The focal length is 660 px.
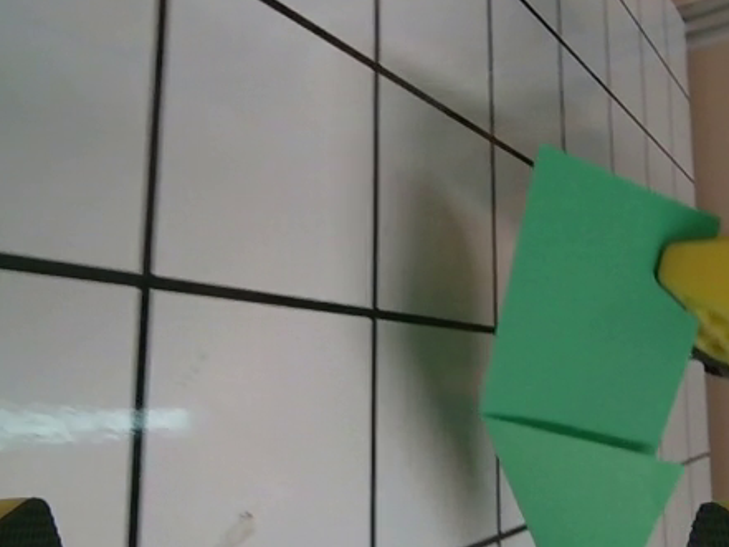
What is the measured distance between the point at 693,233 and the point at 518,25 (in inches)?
7.34

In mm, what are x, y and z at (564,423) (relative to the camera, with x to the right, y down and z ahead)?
(73, 55, 237)

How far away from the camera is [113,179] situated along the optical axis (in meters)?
0.169

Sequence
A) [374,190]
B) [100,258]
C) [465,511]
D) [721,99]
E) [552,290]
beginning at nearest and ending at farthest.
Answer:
1. [100,258]
2. [552,290]
3. [374,190]
4. [465,511]
5. [721,99]

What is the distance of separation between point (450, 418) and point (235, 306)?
130mm

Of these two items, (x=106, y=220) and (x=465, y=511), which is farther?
(x=465, y=511)

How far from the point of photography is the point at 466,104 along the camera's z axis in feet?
1.067

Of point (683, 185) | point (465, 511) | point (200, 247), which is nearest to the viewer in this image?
point (200, 247)

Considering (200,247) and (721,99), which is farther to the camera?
(721,99)

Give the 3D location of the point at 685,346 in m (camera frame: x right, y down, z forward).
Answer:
(0.127, 0.029, 0.256)

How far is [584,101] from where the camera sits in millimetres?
467

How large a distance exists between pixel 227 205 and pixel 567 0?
35.8 cm

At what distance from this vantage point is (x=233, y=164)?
0.663ft

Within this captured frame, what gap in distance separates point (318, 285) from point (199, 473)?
0.076 meters

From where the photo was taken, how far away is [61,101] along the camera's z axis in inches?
6.29

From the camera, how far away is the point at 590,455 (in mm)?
237

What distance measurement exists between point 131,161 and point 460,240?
17.3 cm

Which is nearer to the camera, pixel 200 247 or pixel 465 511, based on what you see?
pixel 200 247

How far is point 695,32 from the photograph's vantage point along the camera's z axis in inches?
30.83

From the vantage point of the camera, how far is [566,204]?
0.235 meters

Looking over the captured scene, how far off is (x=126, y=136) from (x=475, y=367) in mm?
195

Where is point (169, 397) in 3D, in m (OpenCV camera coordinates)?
(-0.053, 0.034, 0.175)

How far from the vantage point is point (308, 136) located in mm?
230
